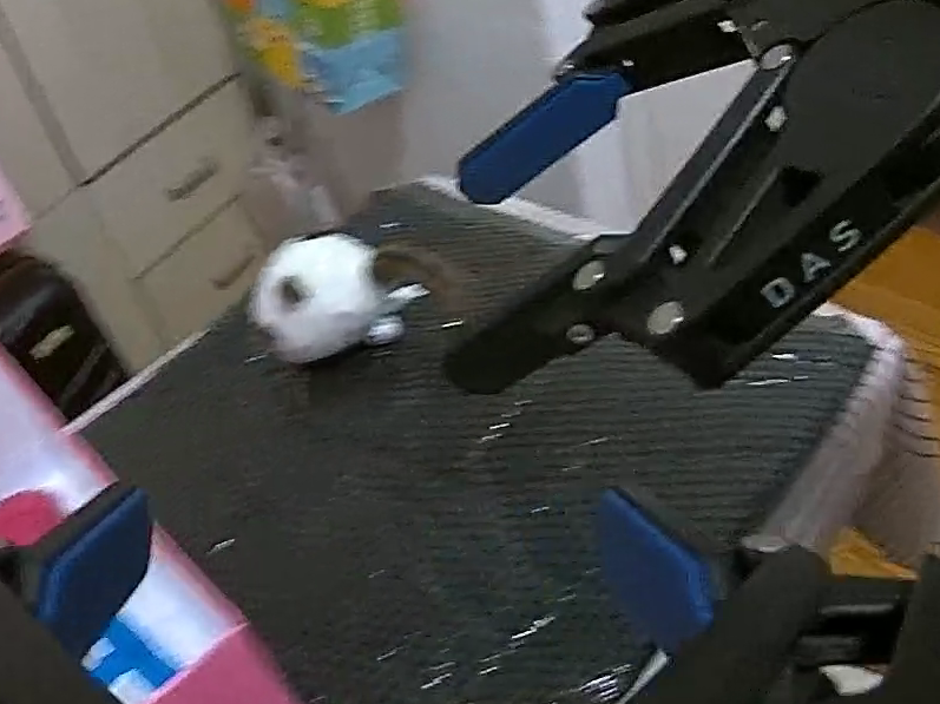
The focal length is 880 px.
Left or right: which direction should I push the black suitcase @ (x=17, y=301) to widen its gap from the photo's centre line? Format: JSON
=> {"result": "left"}
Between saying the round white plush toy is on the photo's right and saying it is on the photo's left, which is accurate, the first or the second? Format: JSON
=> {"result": "the second"}
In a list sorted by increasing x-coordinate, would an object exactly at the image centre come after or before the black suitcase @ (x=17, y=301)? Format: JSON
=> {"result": "after"}
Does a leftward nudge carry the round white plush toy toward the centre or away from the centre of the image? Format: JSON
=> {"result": "away from the centre"}
